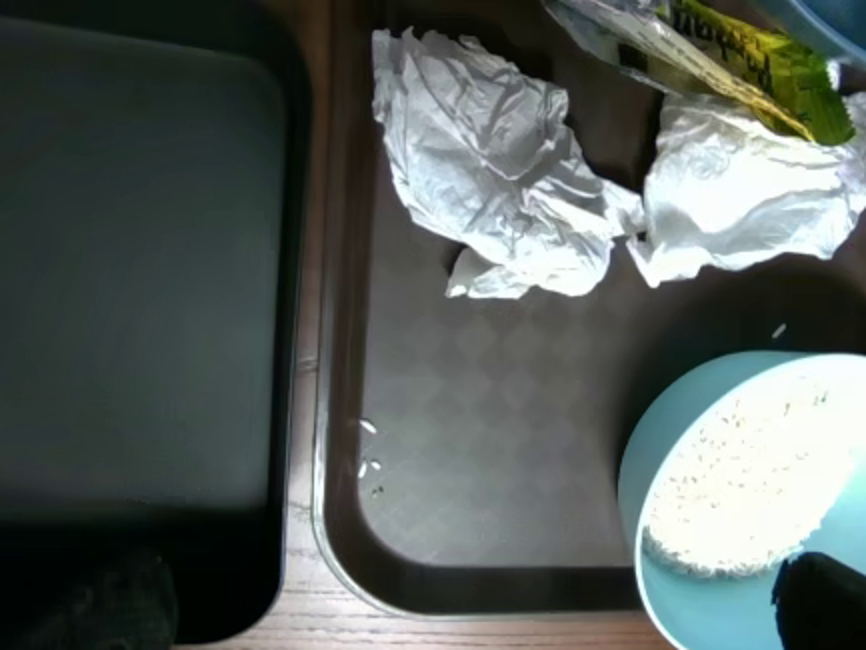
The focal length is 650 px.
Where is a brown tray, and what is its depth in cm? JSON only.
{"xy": [503, 389], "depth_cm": 23.5}
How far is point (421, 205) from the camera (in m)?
0.193
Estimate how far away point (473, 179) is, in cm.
18.6
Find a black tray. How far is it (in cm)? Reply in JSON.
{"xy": [67, 129], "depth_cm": 18.9}
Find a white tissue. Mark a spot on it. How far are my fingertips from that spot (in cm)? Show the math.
Where the fingertips would meet: at (468, 587), depth ≈ 9.5 cm
White tissue: at (499, 187), depth ≈ 18.6 cm
Ahead = object depth - fingertip depth = 18.6 - 9.5 = 9.1 cm
Right of the fingertips ≈ 0.8 cm
Down from the fingertips ≈ -8.2 cm
Total distance = √(ahead² + right² + down²) = √(9.1² + 0.8² + (-8.2)²) = 12.3 cm
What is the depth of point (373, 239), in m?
0.213
